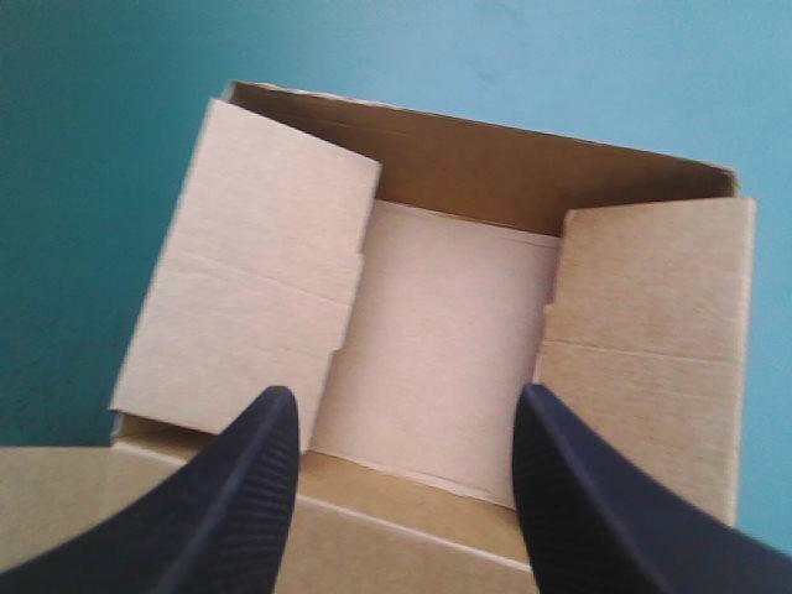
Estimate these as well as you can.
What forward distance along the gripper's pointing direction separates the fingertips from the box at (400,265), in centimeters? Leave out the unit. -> 30.0
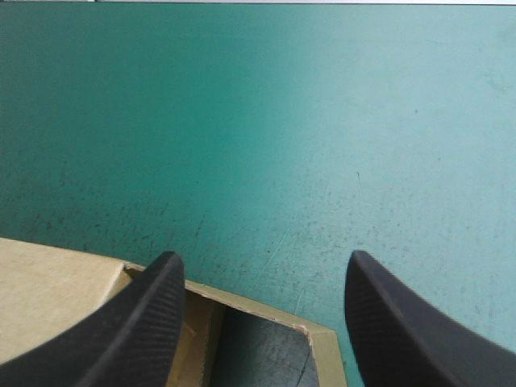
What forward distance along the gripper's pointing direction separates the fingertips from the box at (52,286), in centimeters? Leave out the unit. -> 9.0
